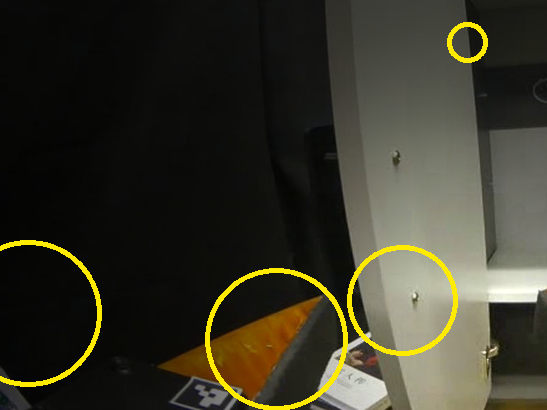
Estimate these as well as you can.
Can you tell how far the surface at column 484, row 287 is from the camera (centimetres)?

40.4 cm

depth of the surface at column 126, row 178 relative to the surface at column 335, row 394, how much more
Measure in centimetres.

22.4 cm

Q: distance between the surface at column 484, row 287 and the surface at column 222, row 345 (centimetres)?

37.8 cm

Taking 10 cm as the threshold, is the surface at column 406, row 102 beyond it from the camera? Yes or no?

yes

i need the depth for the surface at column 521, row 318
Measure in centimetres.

47.2 cm

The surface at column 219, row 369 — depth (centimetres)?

11.5 cm

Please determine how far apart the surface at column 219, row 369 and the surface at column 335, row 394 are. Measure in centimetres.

55.4 cm

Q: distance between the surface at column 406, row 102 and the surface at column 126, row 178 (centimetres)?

70.4 cm

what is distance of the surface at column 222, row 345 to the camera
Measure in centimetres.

12.7 cm

